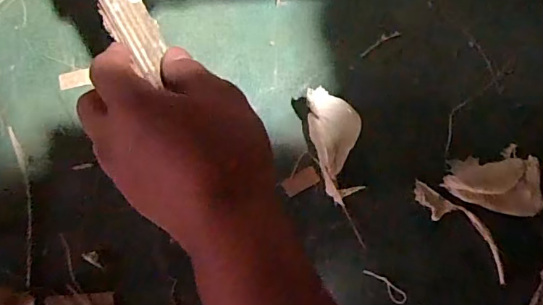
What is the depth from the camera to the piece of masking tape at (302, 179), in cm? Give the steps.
Edges: (284, 190), (317, 172)
Real size across the view ≈ 3.9 cm
Size in pixels = √((317 - 284)² + (190 - 172)²) = 38 px
Focal length ≈ 470 px
Distance from the camera = focal length · real size / size in pixels = 470 · 3.9 / 38 = 48.2 cm
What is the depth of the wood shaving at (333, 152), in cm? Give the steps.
Edges: (308, 88), (363, 247)
Real size across the view ≈ 16.8 cm
Size in pixels = √((363 - 308)² + (247 - 88)²) = 168 px
Distance from the camera = focal length · real size / size in pixels = 470 · 16.8 / 168 = 47.0 cm
